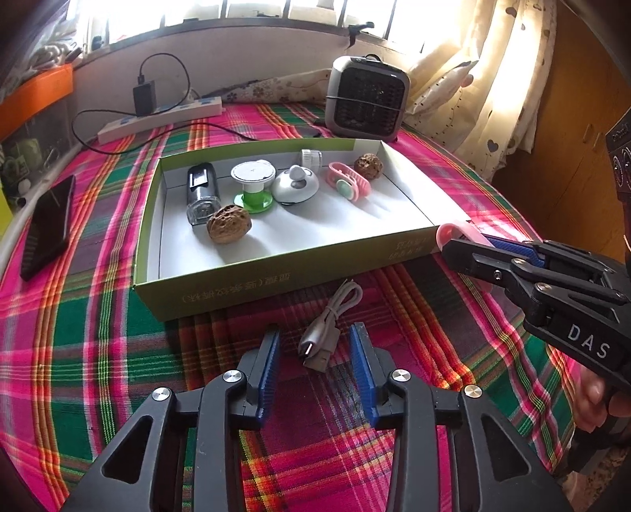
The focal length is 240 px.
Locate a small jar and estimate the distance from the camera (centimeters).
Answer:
[310,158], 21.0 centimeters

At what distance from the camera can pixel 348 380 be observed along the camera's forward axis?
117mm

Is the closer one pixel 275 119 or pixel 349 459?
pixel 349 459

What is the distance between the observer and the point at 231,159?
201mm

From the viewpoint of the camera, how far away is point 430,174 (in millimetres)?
302

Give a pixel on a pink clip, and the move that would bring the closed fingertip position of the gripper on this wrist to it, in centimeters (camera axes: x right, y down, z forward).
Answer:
(352,182), offset (3.3, -11.1, 7.5)

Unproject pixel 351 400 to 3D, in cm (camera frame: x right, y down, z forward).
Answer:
(1.8, 6.8, 11.0)

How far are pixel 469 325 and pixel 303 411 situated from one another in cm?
13.0

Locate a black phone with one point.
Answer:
(46, 225)

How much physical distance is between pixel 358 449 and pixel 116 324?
15.4 cm

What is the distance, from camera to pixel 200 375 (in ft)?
0.347

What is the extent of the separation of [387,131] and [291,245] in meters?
0.267

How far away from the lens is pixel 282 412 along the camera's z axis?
102mm

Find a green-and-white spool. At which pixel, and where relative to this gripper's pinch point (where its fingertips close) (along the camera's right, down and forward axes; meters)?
(251, 184), offset (-0.044, -0.094, 0.030)

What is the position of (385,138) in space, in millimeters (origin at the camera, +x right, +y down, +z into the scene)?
(106, -196, 320)

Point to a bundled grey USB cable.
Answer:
(324,331)

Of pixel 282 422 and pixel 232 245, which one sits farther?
pixel 232 245

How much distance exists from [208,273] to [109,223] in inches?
6.07

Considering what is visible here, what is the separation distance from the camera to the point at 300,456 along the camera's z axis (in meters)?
0.089

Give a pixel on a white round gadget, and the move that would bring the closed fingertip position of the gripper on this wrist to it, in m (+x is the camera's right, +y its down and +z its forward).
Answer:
(295,184), offset (-0.015, -0.102, 0.056)

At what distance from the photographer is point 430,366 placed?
0.126 metres

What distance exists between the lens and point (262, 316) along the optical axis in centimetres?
13.4

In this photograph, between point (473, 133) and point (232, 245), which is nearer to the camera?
point (232, 245)
